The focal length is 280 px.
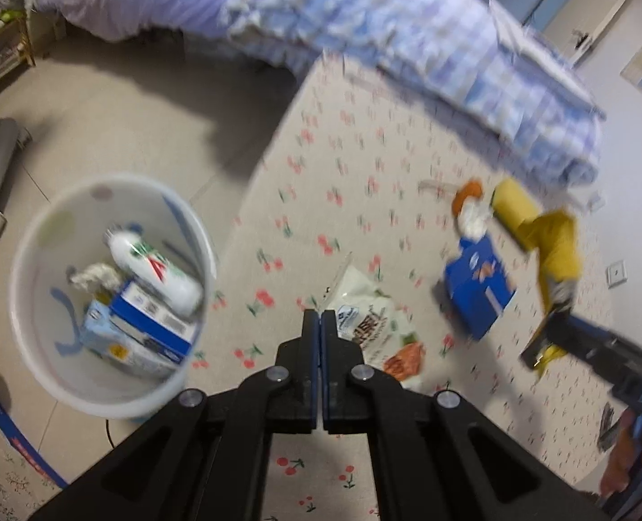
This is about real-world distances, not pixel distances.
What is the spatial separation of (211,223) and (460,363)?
0.481 meters

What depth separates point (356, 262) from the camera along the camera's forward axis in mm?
207

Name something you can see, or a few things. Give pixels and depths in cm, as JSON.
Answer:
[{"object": "crinkly white snack bag", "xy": [376, 326], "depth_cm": 15.6}]

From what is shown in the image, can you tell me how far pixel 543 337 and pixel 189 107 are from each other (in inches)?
32.22

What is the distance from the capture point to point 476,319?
7.81 inches

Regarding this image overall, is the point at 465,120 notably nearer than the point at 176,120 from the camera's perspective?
Yes

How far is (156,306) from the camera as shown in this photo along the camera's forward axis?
0.228 m

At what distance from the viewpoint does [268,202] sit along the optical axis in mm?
202

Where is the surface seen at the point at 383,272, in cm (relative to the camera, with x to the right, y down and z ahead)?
(4.8, 1.0, 21.1)

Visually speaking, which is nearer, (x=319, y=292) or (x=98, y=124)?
(x=319, y=292)

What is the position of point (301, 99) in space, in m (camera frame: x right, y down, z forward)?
(-0.021, -0.172, 0.262)

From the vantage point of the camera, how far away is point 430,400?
0.069 m

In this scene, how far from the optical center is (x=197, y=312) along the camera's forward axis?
250mm

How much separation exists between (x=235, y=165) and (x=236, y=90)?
300 millimetres

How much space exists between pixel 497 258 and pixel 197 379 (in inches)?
10.76

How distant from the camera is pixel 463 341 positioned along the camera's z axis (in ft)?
0.691

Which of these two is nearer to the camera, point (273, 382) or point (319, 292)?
point (273, 382)

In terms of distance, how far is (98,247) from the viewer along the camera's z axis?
0.685 feet
